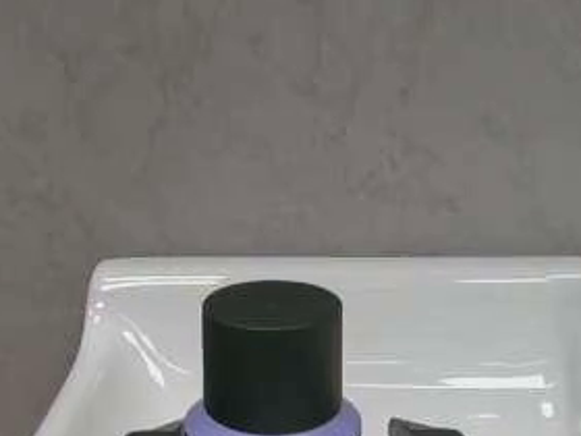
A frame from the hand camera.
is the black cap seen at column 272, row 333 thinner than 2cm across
no
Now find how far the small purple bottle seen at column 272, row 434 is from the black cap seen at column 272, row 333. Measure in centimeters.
2.4cm
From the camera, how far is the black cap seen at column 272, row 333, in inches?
7.2in
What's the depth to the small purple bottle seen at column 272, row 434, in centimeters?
18.7cm
